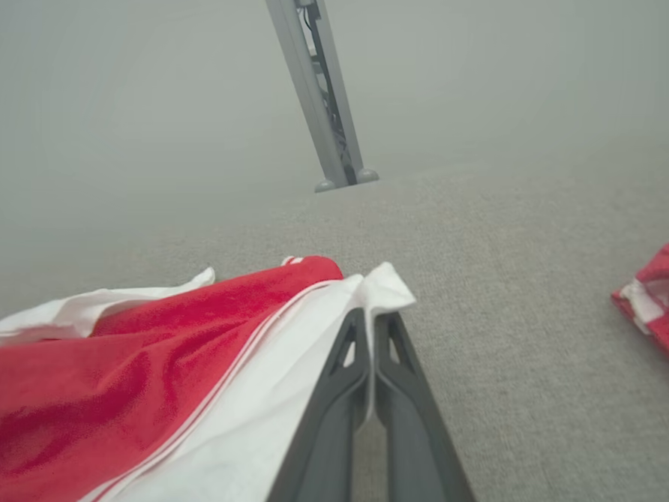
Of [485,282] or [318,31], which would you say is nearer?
[485,282]

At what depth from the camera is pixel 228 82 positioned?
0.584 meters

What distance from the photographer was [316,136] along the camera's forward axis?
633mm

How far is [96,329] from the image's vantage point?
0.218 metres

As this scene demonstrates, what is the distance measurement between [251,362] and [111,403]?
0.072 metres

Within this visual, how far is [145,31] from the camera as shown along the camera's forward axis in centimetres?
54.9

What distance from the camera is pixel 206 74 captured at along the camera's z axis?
1.900ft

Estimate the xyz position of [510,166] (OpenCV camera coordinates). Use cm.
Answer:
(15.3, -7.3, 31.7)

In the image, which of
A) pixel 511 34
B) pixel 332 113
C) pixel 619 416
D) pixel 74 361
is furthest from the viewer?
pixel 332 113

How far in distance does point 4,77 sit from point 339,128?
0.502 meters

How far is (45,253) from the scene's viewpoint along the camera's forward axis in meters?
0.784

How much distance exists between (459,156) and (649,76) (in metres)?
0.304

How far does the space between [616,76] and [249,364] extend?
0.675m

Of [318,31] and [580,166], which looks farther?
[318,31]

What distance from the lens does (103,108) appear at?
0.614 m

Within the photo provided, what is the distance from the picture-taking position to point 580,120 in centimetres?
58.4

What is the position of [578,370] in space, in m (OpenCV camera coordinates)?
(0.108, 0.052, 0.150)
